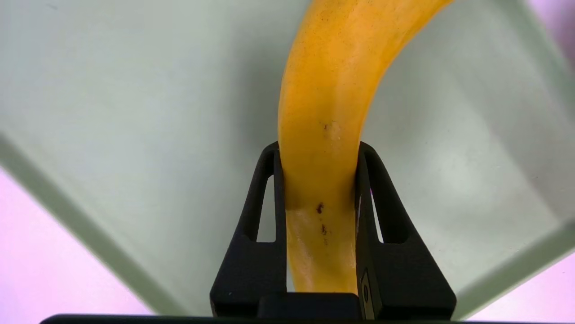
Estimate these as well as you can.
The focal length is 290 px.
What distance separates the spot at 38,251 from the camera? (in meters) 0.197
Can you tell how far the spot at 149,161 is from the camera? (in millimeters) 178
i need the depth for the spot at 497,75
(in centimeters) 15.9
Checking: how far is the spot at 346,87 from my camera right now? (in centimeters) 9.5
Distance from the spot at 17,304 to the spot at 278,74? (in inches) 9.6
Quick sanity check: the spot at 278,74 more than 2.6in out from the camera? Yes
